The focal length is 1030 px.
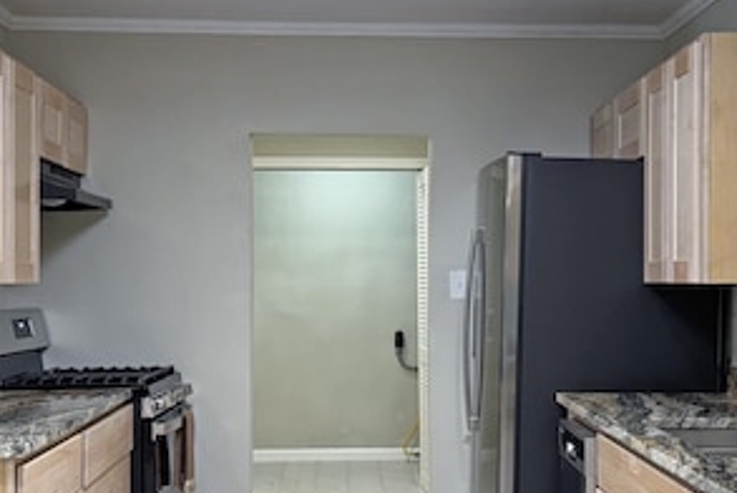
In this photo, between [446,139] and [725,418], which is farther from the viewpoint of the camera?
[446,139]

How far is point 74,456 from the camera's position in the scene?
3155 millimetres

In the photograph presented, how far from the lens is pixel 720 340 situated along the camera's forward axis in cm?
378

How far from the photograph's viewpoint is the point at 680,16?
4.42 meters

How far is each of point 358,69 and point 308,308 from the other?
346 cm

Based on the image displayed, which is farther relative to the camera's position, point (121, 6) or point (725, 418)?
point (121, 6)

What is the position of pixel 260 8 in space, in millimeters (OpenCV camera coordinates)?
(-454, -1005, 4398)

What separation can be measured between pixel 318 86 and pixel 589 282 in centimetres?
165

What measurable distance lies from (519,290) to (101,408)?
1505 millimetres

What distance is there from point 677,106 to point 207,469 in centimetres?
257

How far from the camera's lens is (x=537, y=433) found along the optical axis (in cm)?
372

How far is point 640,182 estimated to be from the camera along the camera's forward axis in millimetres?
3747

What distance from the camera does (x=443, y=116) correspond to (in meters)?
4.70

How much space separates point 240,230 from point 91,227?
2.14 feet

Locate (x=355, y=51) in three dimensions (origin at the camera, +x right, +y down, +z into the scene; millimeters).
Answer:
(-54, -886, 4702)

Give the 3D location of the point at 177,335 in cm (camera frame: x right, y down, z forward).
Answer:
(-85, 40, 463)

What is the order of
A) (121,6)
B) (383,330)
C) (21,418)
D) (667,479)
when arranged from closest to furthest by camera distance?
(667,479) < (21,418) < (121,6) < (383,330)

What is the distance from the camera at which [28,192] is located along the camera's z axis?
149 inches

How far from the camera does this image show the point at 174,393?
422 centimetres

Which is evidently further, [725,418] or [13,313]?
[13,313]

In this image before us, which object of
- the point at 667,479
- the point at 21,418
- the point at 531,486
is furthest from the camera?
the point at 531,486

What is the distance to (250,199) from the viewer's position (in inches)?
186

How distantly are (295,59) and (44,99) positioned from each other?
118 cm
